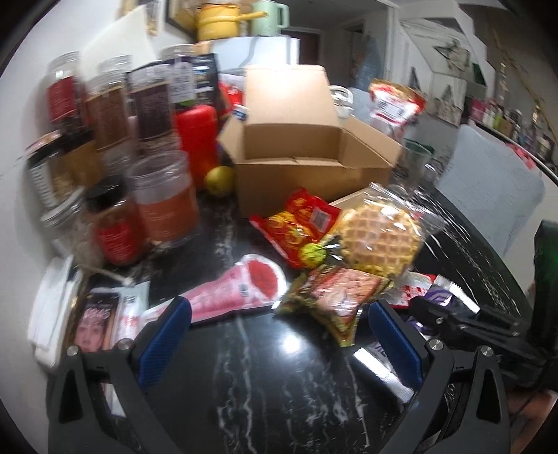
Input: Ranking the pink packet at (240,291) and the red packet at (299,227) by distance from the camera, which comes out farther? Use a full sentence.
Output: Between the pink packet at (240,291) and the red packet at (299,227), the object deeper in the scene is the red packet.
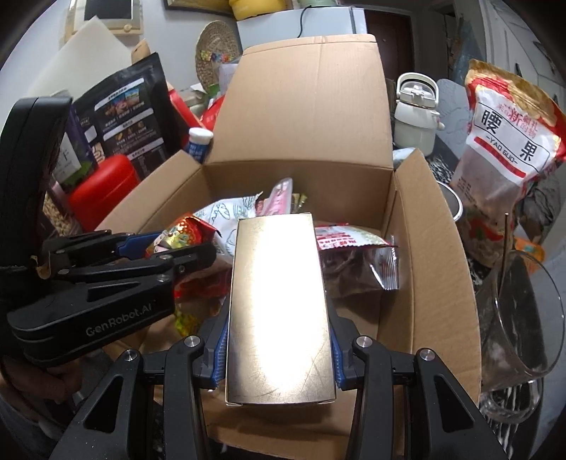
Input: Ranking the point at (428,127) and the open brown cardboard box at (439,269) by distance from the camera, which comes out farther? Use a full sentence.
Output: Between the point at (428,127) and the open brown cardboard box at (439,269), the object deeper in the scene is the point at (428,127).
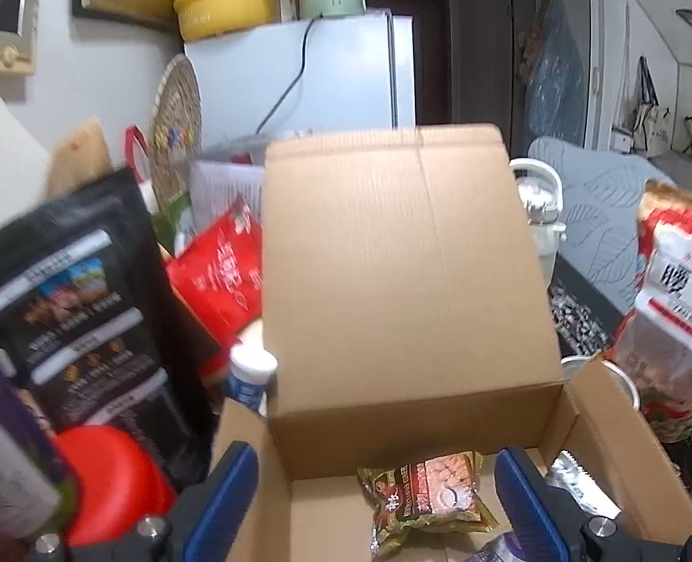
Input: Ranking the green packet at (429,500) and the point at (377,144) by distance from the camera, which comes out farther? Use a full sentence.
Output: Between the green packet at (429,500) and the point at (377,144), the object deeper in the scene is the point at (377,144).
